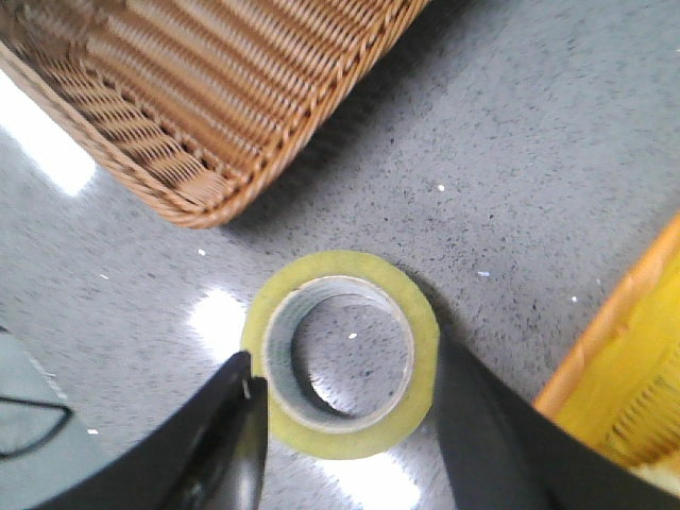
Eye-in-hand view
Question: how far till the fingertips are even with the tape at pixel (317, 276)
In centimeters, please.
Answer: Looks like 16.6cm.

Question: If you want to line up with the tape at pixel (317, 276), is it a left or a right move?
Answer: From what I can see, left.

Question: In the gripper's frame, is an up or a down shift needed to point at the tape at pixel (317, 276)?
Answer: It's down.

